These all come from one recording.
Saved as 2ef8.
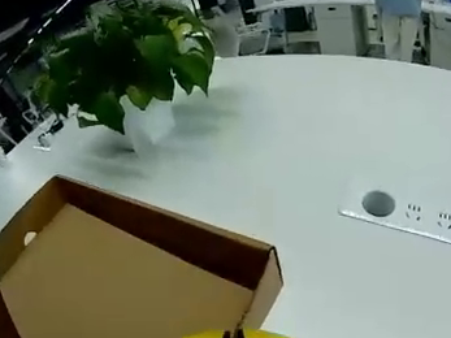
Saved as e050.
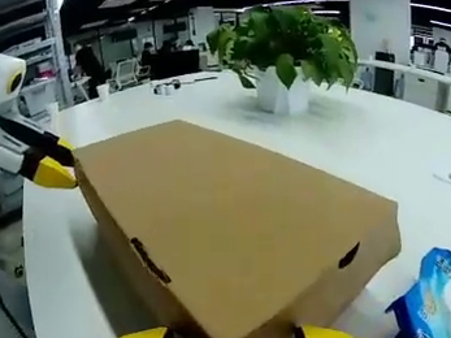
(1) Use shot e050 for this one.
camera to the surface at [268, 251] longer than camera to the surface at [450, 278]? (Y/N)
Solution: N
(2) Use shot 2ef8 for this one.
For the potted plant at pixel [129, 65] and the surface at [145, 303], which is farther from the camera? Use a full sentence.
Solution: Of the potted plant at pixel [129, 65] and the surface at [145, 303], the one sitting further away is the potted plant at pixel [129, 65].
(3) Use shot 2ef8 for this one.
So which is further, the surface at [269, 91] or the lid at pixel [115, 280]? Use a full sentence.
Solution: Of the surface at [269, 91] and the lid at pixel [115, 280], the camera is farther from the surface at [269, 91].
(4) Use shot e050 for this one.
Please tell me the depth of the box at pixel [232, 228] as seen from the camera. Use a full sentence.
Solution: The box at pixel [232, 228] sits 5.4 inches from the camera.
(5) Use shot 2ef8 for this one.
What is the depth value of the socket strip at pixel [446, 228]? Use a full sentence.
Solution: The scene depth at the socket strip at pixel [446, 228] is 9.0 inches.
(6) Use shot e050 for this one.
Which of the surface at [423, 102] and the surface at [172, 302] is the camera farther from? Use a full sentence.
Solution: Measured from the camera, the farther of the surface at [423, 102] and the surface at [172, 302] is the surface at [423, 102].
